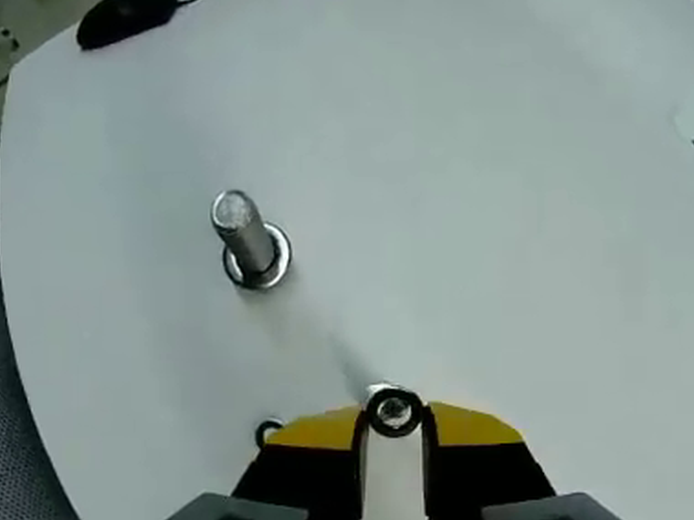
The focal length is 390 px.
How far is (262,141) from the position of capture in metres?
0.232

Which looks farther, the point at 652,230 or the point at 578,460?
the point at 652,230

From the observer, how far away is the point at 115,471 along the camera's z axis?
161 millimetres

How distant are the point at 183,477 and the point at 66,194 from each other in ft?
0.665

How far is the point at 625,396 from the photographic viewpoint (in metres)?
0.175

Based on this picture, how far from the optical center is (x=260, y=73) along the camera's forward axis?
0.834ft

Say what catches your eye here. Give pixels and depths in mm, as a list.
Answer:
- washer (393,413): 121 mm

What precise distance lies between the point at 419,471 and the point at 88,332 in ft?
0.649

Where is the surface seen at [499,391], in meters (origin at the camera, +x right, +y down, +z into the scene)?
(0.078, 0.070, 0.180)

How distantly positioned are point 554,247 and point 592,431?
0.115 m

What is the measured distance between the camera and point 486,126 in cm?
23.9

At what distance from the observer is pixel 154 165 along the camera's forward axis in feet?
0.742

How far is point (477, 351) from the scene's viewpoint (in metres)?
0.188

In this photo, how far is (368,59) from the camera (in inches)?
10.25

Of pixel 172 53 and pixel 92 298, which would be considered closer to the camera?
pixel 92 298

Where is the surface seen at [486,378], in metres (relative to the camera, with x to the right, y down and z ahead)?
(0.071, 0.063, 0.183)

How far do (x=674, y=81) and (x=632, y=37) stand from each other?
0.075 metres

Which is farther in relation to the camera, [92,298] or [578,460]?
[92,298]
